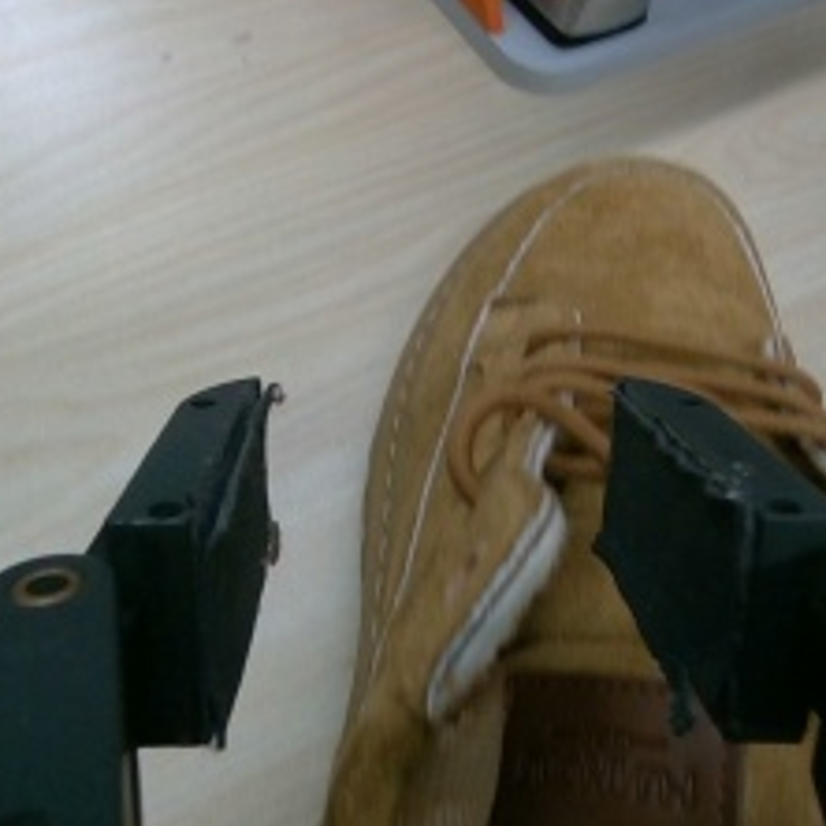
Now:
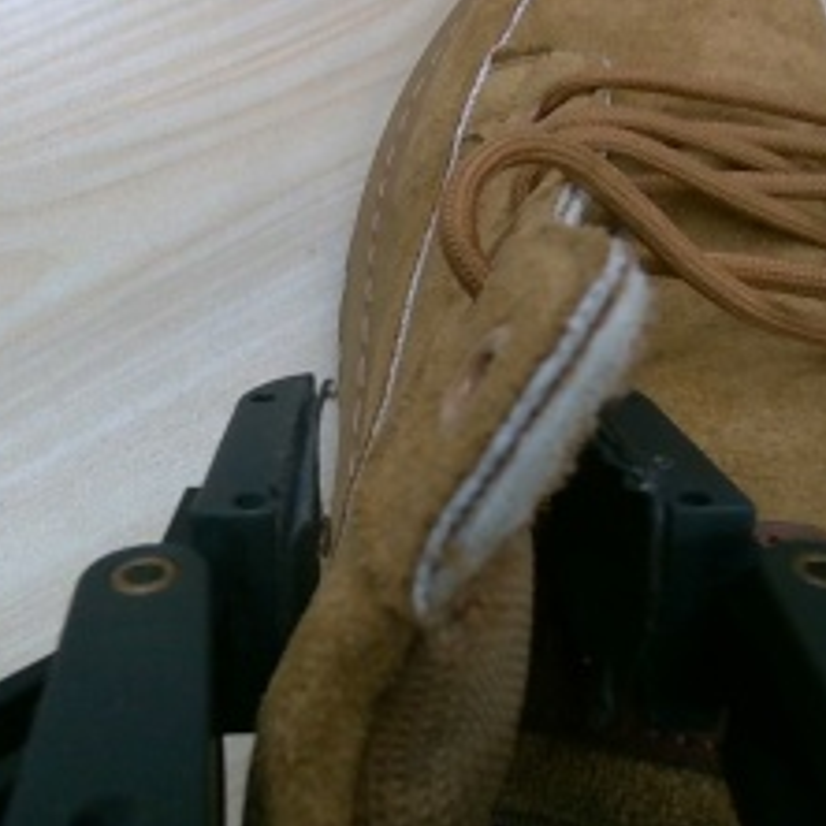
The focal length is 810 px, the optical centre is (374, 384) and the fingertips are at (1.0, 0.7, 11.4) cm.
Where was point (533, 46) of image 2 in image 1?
[522, 296]
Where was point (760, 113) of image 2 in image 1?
[696, 358]
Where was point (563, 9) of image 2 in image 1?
[546, 267]
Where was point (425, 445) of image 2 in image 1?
[435, 616]
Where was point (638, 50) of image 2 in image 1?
[602, 303]
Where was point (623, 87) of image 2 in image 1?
[589, 337]
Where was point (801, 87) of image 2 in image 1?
[730, 334]
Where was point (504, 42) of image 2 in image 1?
[500, 291]
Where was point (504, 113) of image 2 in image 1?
[499, 349]
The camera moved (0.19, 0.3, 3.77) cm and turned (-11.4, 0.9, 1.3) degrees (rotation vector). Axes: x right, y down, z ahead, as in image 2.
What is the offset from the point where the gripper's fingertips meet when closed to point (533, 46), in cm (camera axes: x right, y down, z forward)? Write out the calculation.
Match in image 1: (522, 296)
Lens distortion: small
Without the rotation = (522, 296) rotated by (11.4, -0.9, -1.3) degrees = (511, 124)
Disparity in y = 124 - 46 = 78 px
Pixels from centre = 124 - 384 = -260 px
Depth = (focal length · move down - pixels from centre · move ahead) / disparity = (810 · 0.3 - (-260) · 3.77) / 78 = (243 - (-980.2)) / 78 = 1223.2 / 78 = 15.7 cm
Right of the camera = (x - centre x) · depth / focal length = (533 - 374) · 15.7 / 810 = 3.1 cm
Down from the camera = (y - centre y) · depth / focal length = (46 - 384) · 15.7 / 810 = -6.6 cm
From the fingertips = (right, down, depth) - fingertips = (3.1, -6.6, 15.7) - (1.0, 0.7, 11.4) = (2.1, -7.3, 4.3) cm
If I closed now, would that point be between the fingertips? no
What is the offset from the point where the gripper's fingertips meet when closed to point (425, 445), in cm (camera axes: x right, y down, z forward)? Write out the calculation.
Match in image 1: (435, 616)
Lens distortion: small
Without the rotation = (435, 616) rotated by (11.4, -0.9, -1.3) degrees = (424, 448)
Disparity in y = 448 - 445 = 3 px, too small to triangulate
Depth by eye ≈ 7.0 cm
Right of the camera = (x - centre x) · depth / focal length = (425 - 374) · 7.0 / 810 = 0.4 cm
Down from the camera = (y - centre y) · depth / focal length = (445 - 384) · 7.0 / 810 = 0.5 cm
From the fingertips = (right, down, depth) - fingertips = (0.4, 0.5, 7.0) - (1.0, 0.7, 11.4) = (-0.6, -0.2, -4.4) cm
If I closed now, would that point be between the fingertips? maybe
